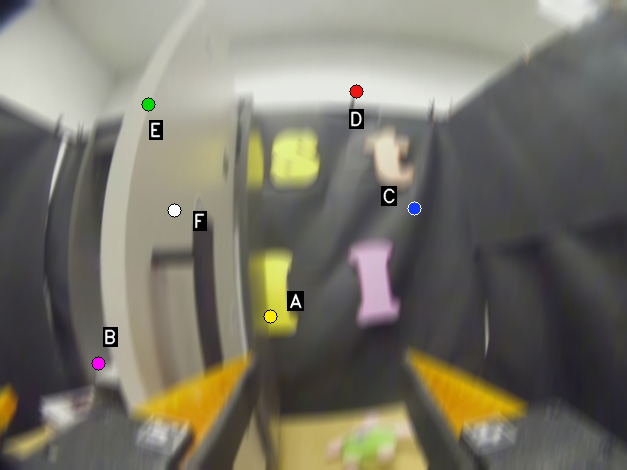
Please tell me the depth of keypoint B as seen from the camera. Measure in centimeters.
Its depth is about 43.8 centimeters.
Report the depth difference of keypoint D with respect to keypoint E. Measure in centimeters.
Close to 104.5 centimeters.
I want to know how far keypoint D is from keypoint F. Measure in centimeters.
Best guess: 127.3 centimeters.
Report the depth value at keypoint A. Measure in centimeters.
About 91.6 centimeters from the camera.
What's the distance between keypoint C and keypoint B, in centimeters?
The distance is about 113.0 centimeters.
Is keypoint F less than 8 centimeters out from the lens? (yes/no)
No.
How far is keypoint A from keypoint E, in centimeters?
88.1 centimeters or so.
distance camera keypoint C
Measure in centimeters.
It's 102.4 centimeters away.
